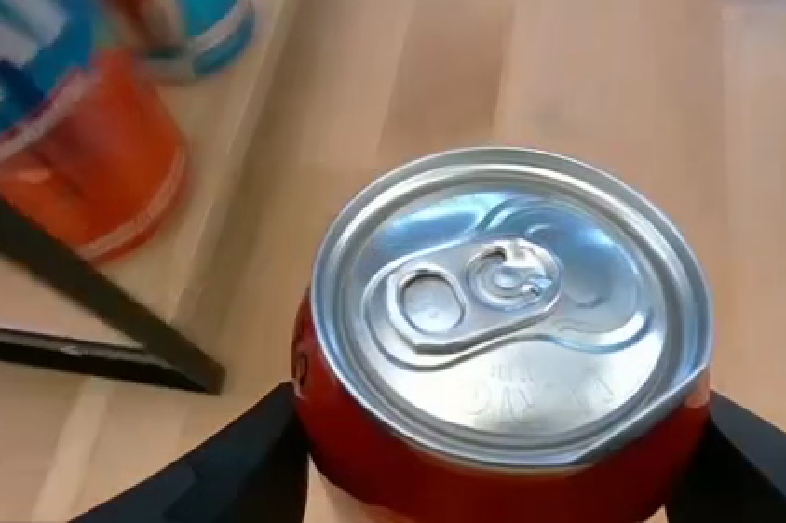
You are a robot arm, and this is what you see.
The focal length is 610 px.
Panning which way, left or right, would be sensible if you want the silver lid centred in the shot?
right

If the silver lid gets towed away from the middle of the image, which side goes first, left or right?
right

